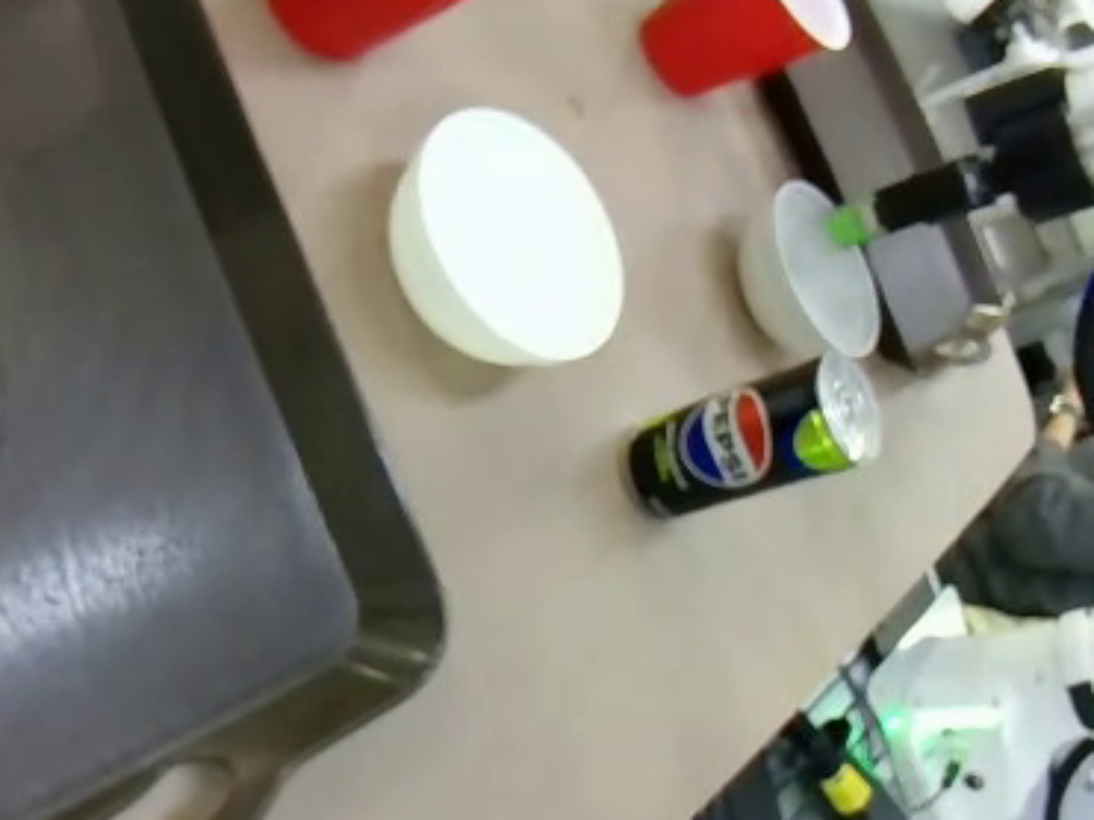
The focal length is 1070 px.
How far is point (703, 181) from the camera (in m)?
0.627
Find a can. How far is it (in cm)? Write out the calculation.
Location: (782, 429)
Opposite edges: (735, 390), (769, 488)
Apparent size = sqrt((769 - 735)**2 + (488 - 390)**2) = 104 px
Actual size ~ 4.5 cm
Depth = focal length * actual size / apparent size = 1070 * 4.5 / 104 = 46.3 cm
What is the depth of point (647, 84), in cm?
61.9
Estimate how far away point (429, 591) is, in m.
0.381
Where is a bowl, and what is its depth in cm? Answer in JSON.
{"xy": [809, 290], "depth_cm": 61.5}
